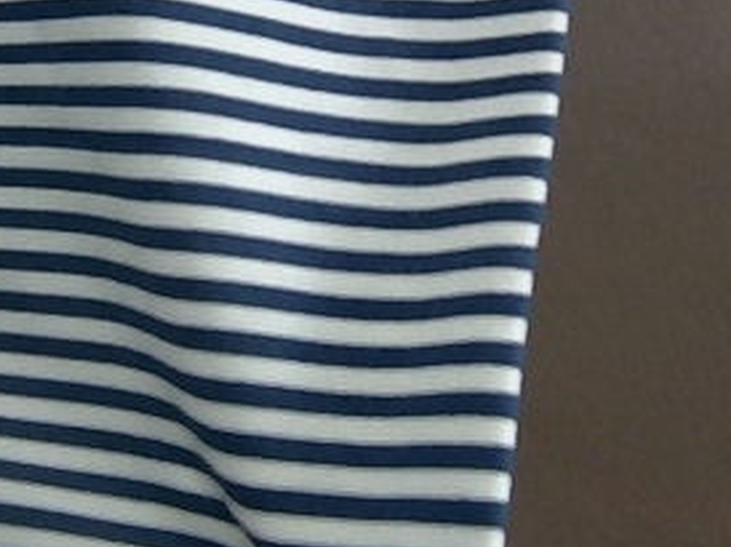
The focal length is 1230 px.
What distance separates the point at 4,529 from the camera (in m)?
0.174

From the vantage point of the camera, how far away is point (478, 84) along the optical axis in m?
0.183

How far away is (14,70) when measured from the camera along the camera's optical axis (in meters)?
0.184

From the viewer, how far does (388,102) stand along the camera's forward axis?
0.182 meters

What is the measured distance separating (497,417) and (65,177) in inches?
2.81

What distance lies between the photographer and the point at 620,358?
193 mm

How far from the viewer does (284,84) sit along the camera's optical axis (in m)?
0.179

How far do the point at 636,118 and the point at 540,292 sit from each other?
0.031 meters

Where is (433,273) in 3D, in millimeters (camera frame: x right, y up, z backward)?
(10, 0, -175)

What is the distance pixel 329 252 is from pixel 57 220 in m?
0.041

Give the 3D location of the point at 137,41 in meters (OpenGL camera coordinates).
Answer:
(-0.033, 0.034, -0.177)

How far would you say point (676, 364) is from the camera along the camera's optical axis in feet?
0.630

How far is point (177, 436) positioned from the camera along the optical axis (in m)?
0.176

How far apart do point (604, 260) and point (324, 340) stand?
0.160 ft

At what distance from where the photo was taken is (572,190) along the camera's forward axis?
7.57 inches

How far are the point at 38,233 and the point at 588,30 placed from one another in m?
0.090

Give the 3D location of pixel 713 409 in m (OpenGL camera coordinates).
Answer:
(0.053, -0.020, -0.192)

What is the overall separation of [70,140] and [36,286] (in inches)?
0.88
